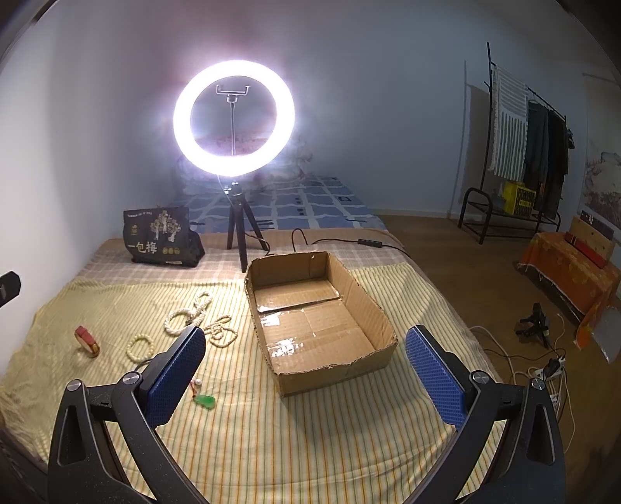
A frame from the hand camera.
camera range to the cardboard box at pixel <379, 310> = 33.4 cm
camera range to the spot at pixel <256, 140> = 46.0 cm
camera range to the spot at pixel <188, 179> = 114.7 cm
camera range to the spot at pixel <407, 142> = 162.6 cm
